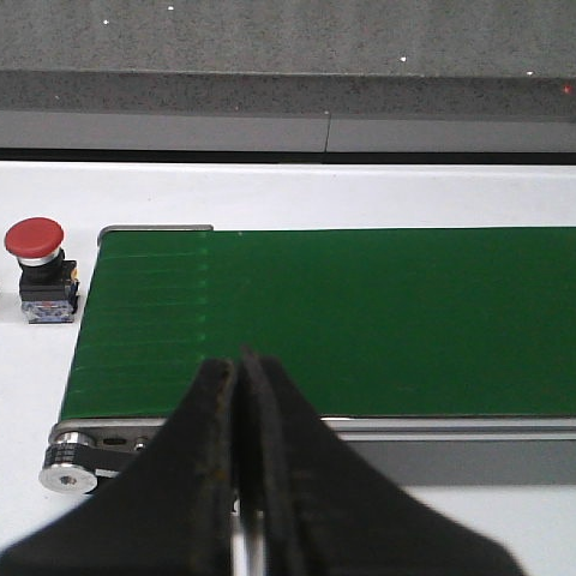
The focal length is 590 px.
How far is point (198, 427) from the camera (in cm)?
8.8
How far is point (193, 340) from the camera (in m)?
0.34
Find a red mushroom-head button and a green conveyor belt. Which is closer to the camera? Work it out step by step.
Red mushroom-head button: pixel (35, 237), depth: about 39.5 cm
Green conveyor belt: pixel (459, 321), depth: about 34.8 cm
Depths: 34.8 < 39.5
Closer to the camera: green conveyor belt
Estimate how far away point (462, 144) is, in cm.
58.4
